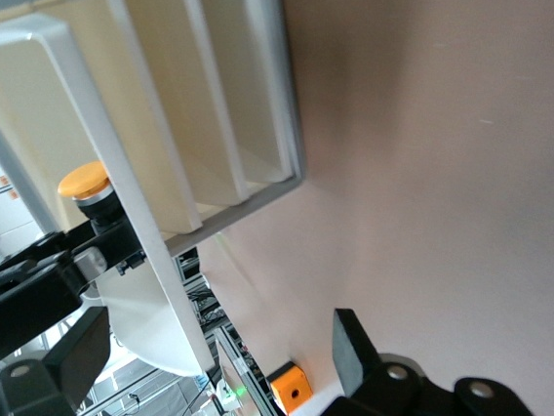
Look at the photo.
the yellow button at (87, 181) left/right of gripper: left
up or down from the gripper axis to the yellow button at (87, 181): up
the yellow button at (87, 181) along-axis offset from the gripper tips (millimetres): 104
